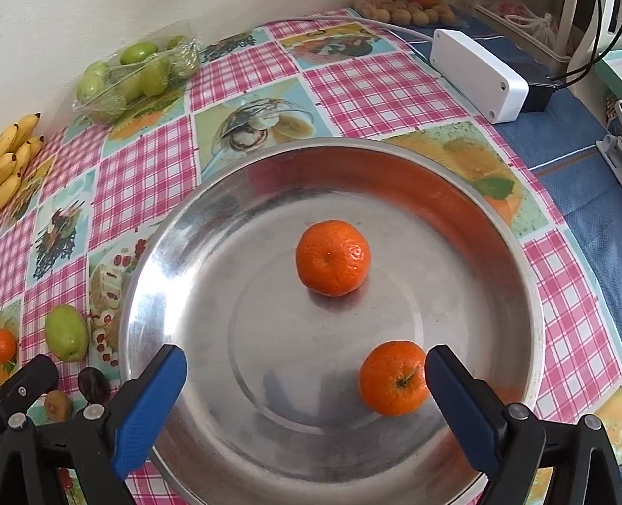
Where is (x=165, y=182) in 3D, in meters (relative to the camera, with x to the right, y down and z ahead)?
(-0.128, -0.063, 0.241)

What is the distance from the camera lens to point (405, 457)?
12.8 centimetres

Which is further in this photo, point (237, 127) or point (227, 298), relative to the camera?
point (237, 127)

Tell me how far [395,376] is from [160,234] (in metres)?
0.156

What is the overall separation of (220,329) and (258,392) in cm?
4.5

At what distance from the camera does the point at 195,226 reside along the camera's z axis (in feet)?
0.610

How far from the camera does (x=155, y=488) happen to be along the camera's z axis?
0.430 ft

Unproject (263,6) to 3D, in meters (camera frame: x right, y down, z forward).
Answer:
(-0.068, -0.370, 0.341)

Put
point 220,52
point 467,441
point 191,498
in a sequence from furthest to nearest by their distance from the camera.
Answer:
point 220,52, point 191,498, point 467,441

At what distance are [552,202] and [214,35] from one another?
47.4 centimetres

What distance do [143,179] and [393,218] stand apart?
221 millimetres

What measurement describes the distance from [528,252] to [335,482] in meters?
0.183

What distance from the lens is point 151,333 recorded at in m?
0.161

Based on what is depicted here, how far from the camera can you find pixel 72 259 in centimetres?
22.3

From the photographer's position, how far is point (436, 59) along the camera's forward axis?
0.828ft

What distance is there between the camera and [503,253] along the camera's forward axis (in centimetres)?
14.0

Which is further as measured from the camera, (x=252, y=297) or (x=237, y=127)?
(x=237, y=127)

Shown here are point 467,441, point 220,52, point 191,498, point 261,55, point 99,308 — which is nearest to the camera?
point 467,441

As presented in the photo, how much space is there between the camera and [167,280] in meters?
0.176

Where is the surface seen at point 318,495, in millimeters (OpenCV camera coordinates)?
(5, 127, 122)

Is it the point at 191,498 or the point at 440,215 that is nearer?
the point at 191,498

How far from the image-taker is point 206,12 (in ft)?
1.070

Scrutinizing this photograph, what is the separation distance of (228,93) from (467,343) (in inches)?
12.09
